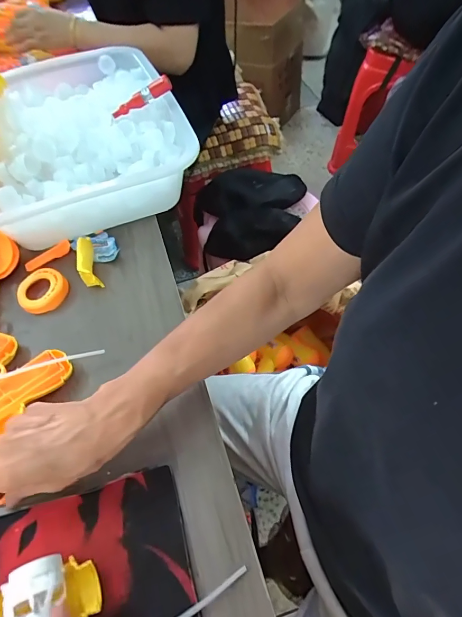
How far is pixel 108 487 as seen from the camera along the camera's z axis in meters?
0.331

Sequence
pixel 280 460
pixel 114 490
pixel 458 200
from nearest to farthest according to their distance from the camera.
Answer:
pixel 458 200 < pixel 114 490 < pixel 280 460

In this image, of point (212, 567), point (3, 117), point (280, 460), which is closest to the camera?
point (212, 567)

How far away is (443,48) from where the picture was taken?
0.198 meters

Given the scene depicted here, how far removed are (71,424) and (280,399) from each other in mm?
281

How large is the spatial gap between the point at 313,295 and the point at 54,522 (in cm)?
29.9

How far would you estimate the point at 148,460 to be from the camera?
345mm

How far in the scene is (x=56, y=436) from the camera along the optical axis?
0.295m

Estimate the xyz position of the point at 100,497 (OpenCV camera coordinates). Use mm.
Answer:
(-113, 163, 328)

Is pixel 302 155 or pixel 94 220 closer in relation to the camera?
pixel 94 220

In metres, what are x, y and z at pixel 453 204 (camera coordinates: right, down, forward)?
(0.111, -0.052, 0.189)

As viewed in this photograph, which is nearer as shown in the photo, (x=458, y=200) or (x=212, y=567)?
(x=458, y=200)

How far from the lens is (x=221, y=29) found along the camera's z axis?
89.6 centimetres

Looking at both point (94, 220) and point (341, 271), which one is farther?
point (94, 220)

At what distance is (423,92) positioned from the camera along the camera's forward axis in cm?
20.6

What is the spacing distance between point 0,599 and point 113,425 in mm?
139

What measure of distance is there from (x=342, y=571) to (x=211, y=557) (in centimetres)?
12.3

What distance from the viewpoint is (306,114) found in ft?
5.859

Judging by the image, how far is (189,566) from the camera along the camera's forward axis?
0.299 metres

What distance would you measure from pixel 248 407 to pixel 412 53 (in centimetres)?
130.4

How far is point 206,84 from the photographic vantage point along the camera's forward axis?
0.936 meters

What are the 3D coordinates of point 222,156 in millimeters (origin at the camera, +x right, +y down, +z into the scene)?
(-23, -423, 1056)

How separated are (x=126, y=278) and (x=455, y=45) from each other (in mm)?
382
